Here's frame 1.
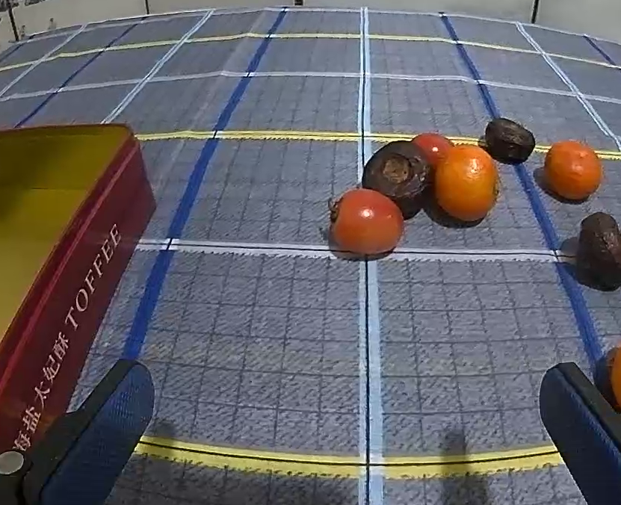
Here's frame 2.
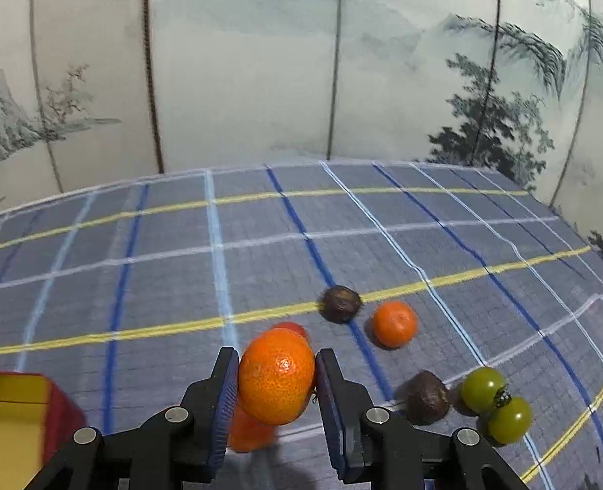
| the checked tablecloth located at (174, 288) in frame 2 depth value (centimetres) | 28.3 |
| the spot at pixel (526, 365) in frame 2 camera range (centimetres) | 22.9 |
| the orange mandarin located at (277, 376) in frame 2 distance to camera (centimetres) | 9.4 |
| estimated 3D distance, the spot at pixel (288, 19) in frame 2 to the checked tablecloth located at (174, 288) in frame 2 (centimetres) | 75.5 |
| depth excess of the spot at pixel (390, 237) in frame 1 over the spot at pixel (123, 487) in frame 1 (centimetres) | 7.1 |
